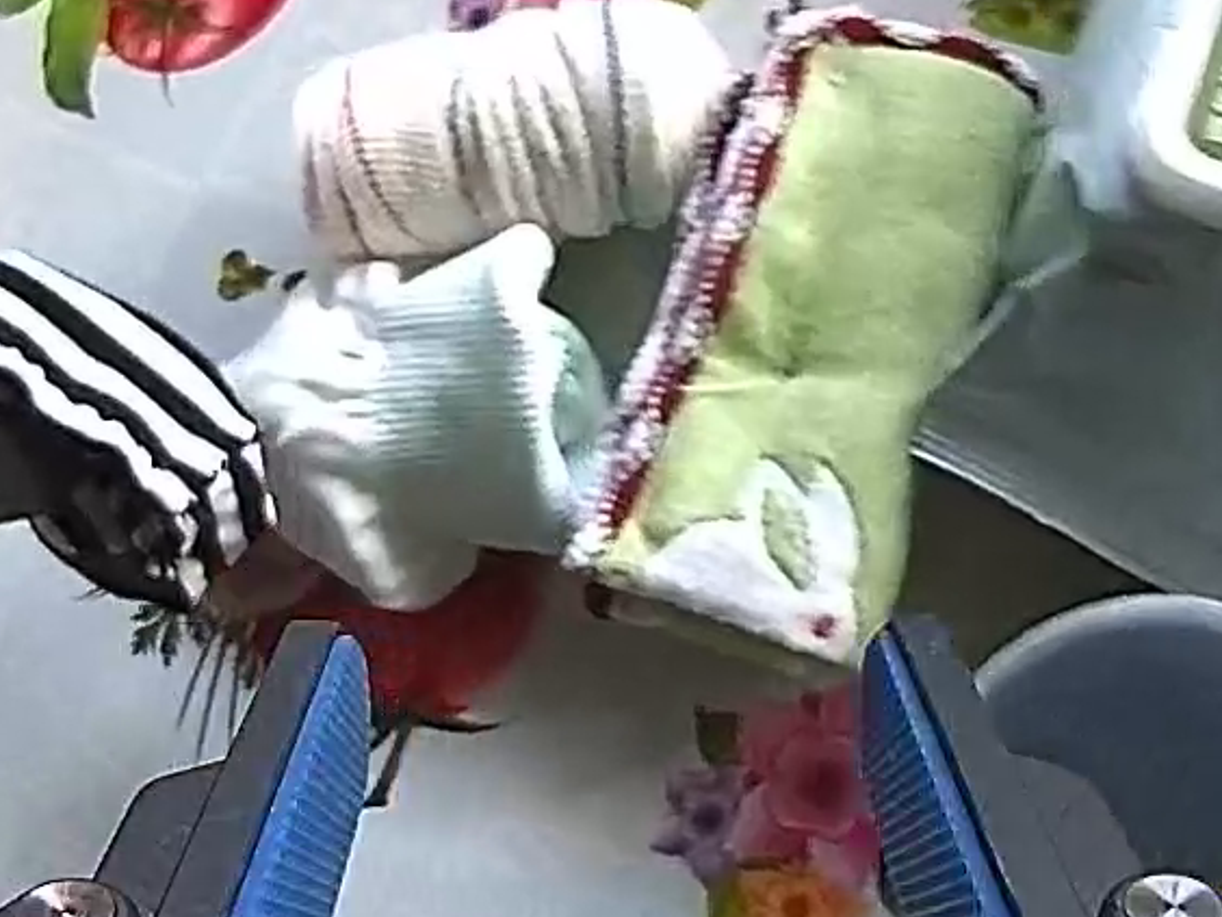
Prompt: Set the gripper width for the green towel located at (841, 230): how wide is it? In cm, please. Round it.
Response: roughly 5 centimeters

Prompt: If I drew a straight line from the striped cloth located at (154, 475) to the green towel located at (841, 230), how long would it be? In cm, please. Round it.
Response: ~12 centimeters

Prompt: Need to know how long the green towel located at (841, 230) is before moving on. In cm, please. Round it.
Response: Roughly 11 centimeters.

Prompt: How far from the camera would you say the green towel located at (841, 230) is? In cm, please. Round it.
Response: Somewhere near 22 centimeters.

